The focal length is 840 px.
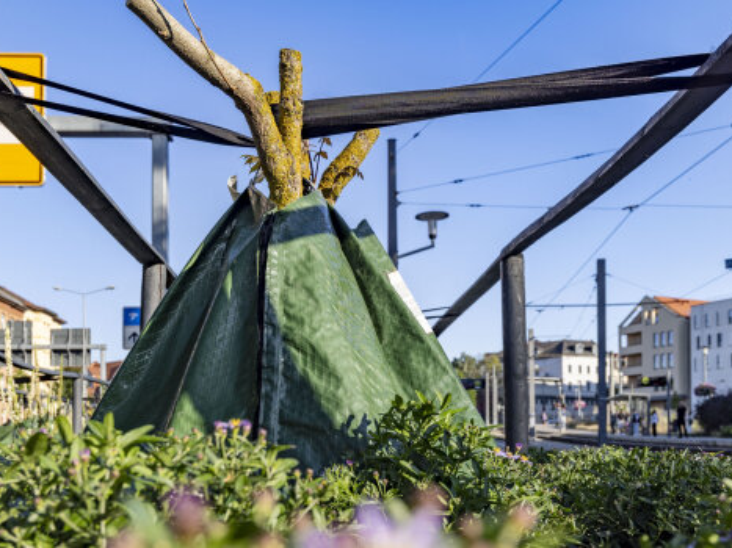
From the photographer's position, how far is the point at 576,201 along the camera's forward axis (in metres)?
3.51

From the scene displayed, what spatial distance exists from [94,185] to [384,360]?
140cm

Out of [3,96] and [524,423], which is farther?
[524,423]

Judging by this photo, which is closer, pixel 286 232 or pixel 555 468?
pixel 286 232

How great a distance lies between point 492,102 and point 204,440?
4.58 ft

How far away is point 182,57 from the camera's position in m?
2.25

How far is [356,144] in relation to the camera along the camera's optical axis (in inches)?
113

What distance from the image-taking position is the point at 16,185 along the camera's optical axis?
7583mm

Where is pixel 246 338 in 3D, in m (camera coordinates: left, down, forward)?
(0.30, 0.17, 2.13)

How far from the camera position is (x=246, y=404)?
6.71 feet

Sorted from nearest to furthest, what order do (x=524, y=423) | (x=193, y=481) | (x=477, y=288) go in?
(x=193, y=481), (x=524, y=423), (x=477, y=288)

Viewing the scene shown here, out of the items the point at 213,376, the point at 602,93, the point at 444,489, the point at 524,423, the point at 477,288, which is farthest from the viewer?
the point at 477,288

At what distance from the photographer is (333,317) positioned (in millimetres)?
2127

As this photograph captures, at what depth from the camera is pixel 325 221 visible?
2346 millimetres

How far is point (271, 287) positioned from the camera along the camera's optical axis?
214 cm

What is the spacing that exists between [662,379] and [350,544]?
79688 millimetres

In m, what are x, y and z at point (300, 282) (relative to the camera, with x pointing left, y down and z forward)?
(0.17, 0.02, 2.16)

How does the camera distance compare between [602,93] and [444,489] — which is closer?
[444,489]

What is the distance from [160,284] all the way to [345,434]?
238 centimetres

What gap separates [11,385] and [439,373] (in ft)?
13.2

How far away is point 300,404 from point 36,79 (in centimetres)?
127

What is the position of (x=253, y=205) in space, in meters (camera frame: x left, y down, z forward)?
(0.35, -0.21, 2.55)

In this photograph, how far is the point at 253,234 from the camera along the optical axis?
2.39m
